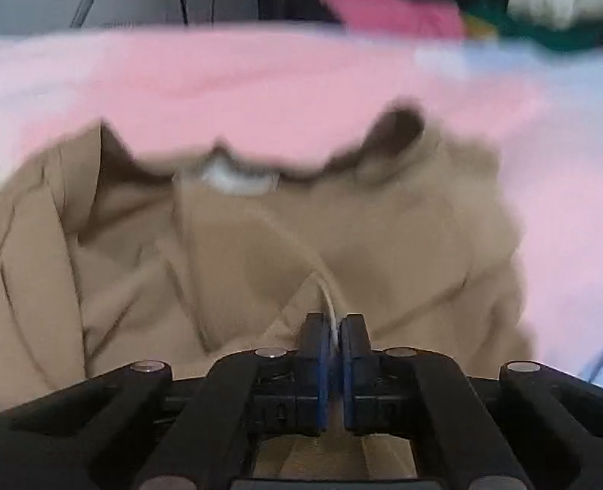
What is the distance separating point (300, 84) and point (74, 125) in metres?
0.14

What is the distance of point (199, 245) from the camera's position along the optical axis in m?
0.20

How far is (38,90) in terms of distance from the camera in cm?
31.9

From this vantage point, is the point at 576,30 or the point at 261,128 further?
the point at 576,30

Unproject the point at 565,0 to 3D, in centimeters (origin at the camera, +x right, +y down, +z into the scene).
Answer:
(51.2, -46.7, 94.2)

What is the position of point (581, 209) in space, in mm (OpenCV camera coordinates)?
(165, -18, 308)

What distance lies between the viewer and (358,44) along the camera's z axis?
39.7cm

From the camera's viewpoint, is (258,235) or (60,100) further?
(60,100)

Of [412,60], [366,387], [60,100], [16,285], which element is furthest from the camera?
[412,60]

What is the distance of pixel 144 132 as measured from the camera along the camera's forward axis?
1.014 ft

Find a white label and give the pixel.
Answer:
(227,180)

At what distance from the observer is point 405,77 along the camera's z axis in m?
0.38

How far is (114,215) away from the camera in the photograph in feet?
0.73

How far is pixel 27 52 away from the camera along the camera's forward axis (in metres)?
0.34

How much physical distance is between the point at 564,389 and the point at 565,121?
332mm

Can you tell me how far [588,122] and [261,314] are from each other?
306mm

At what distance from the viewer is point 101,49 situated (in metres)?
0.35

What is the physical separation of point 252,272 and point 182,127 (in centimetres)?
15.5
